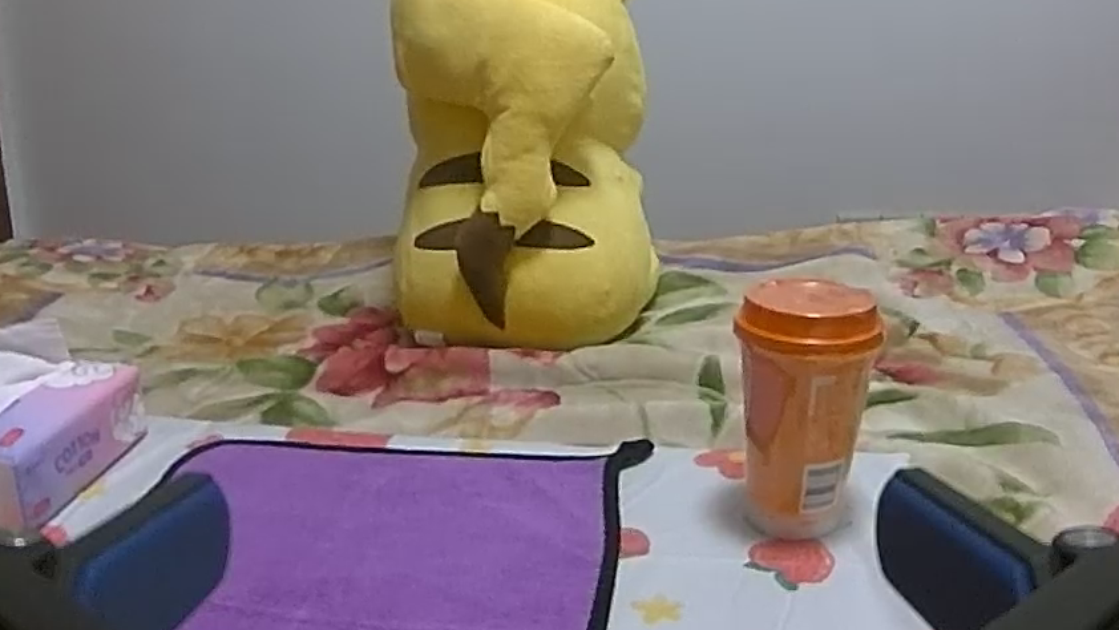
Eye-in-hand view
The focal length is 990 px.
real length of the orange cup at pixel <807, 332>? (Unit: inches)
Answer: 5.9 inches.
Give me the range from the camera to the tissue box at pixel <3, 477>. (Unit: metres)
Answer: 0.518 metres.
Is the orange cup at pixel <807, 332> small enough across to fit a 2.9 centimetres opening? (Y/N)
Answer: N.
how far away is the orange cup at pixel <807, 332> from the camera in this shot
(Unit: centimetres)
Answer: 50.5 centimetres.
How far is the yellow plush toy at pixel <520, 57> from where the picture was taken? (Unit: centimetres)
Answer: 81.8 centimetres.
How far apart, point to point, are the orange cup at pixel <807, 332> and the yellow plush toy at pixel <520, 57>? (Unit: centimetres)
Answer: 40.9 centimetres.
